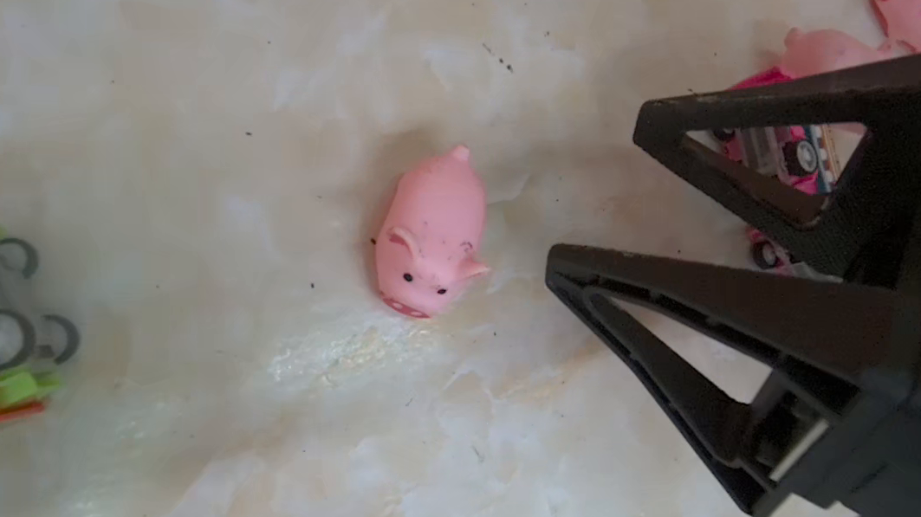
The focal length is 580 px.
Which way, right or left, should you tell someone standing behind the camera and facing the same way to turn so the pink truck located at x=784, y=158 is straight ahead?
right

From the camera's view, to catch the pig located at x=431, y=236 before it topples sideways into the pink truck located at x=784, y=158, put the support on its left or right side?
right

